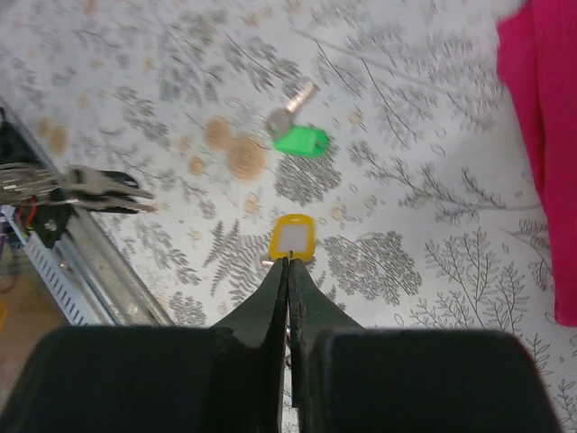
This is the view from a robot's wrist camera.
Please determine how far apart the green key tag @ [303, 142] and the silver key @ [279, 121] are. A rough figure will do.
About 29 millimetres
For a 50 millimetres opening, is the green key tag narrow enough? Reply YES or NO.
YES
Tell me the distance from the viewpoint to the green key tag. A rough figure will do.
About 275 millimetres
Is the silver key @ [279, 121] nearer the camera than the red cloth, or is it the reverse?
The red cloth
